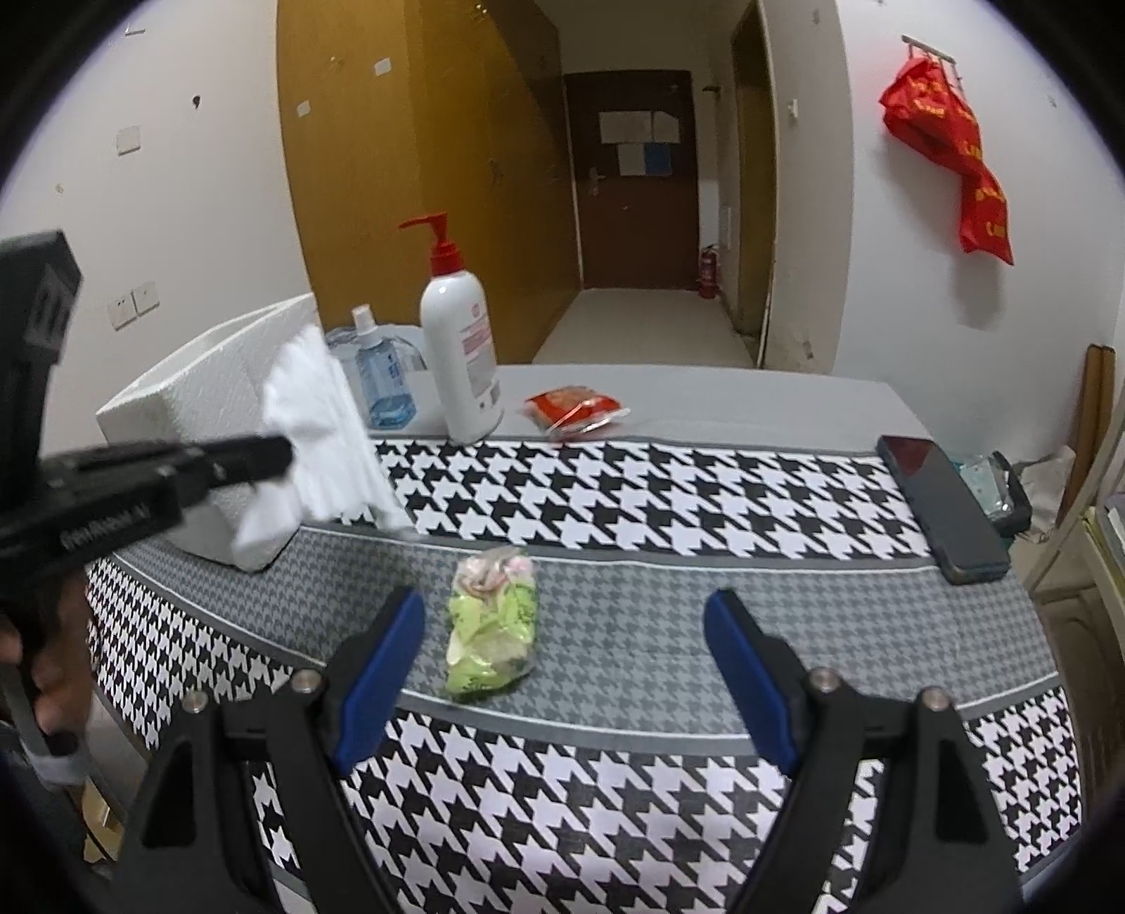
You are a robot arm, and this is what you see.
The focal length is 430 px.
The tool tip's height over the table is 91 millimetres.
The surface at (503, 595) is 26 millimetres above the table.
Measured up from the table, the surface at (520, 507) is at 0 millimetres.
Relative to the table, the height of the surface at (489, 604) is 24 millimetres.
